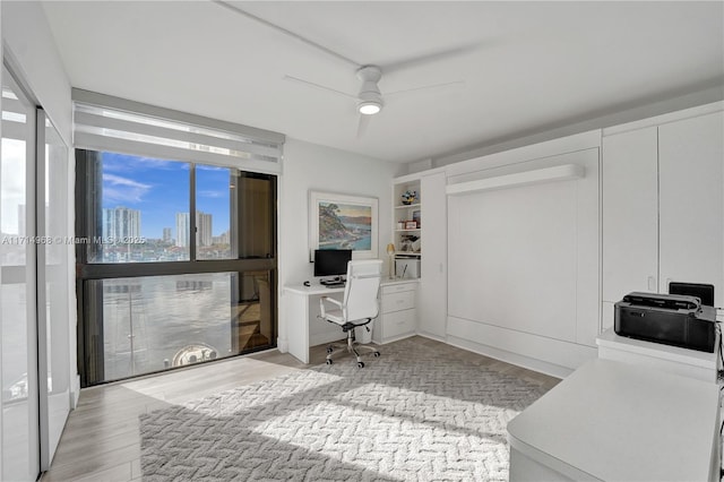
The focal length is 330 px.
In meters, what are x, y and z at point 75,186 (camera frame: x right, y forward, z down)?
(-2.55, 2.89, -0.49)

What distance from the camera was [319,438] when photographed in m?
2.25

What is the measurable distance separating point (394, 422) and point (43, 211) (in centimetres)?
264

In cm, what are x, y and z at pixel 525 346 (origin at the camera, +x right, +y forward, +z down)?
(178, 354, 115)

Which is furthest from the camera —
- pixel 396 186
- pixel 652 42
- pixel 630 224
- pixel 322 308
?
pixel 396 186

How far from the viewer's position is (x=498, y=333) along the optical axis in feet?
12.4

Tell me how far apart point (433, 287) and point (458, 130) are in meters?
2.06

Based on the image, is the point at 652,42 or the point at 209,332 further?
the point at 209,332

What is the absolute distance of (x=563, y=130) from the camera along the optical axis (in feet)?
11.8

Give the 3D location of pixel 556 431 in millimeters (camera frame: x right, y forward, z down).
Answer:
(547, 918, 537)

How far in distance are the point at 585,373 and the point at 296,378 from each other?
8.47 feet

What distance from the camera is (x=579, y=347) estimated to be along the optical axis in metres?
3.14

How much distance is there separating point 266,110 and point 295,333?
7.98ft

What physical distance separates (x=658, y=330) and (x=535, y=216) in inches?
85.1

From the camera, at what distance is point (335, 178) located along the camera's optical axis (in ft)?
14.7

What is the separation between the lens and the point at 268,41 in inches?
82.0

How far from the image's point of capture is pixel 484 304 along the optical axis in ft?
12.9

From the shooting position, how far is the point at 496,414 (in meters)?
2.54

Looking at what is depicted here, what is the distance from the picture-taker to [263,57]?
7.39 feet

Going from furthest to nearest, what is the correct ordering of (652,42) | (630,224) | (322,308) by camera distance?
(322,308) > (630,224) > (652,42)

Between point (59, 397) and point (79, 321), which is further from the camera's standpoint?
point (79, 321)

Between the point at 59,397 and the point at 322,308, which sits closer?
the point at 59,397

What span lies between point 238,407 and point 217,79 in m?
2.65
